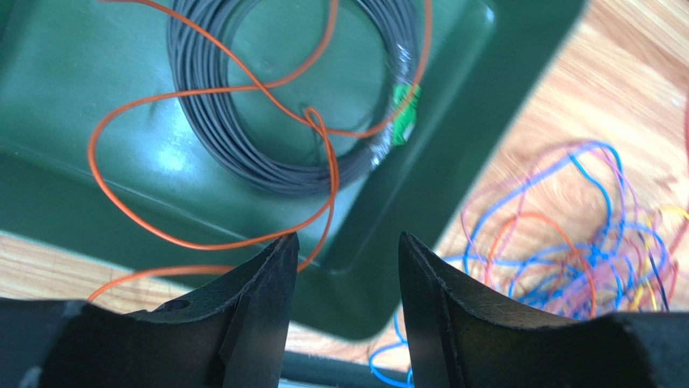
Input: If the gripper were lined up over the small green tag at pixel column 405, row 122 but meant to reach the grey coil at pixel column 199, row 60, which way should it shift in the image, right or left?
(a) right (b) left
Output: b
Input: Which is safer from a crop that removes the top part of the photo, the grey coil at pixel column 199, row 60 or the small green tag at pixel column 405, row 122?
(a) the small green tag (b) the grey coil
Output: a
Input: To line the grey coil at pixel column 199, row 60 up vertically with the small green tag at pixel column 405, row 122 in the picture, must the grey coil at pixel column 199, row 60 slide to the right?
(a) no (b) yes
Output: b
